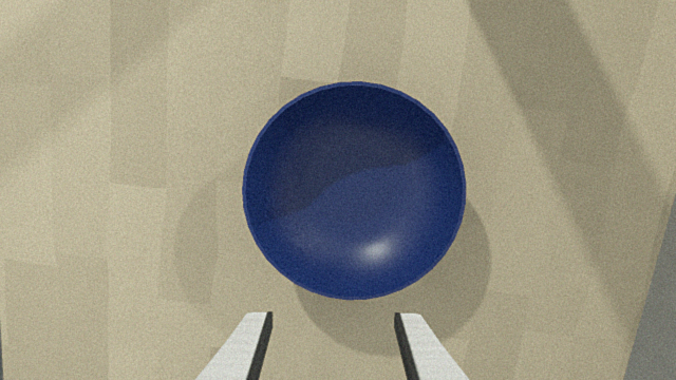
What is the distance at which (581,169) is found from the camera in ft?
1.298

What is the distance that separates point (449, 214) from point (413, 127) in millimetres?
79

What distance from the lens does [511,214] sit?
1.332 ft

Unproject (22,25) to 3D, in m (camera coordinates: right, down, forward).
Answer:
(-0.275, -0.143, 0.381)

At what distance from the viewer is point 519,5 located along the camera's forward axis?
0.368 metres

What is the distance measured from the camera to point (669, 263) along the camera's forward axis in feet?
2.222

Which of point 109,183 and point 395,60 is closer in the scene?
point 395,60

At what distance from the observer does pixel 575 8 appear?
36.8 cm

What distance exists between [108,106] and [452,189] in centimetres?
31.3

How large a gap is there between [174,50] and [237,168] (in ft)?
0.380

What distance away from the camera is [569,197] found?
1.317 ft

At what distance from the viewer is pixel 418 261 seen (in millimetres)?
375

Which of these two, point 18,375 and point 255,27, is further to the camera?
point 18,375

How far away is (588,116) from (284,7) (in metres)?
0.282

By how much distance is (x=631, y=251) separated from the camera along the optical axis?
41.1 cm

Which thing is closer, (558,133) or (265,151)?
(265,151)

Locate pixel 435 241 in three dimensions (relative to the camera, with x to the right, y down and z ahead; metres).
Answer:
(0.083, 0.044, 0.372)

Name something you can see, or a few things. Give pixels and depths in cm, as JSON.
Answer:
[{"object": "bowl", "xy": [354, 190], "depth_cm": 40.1}]
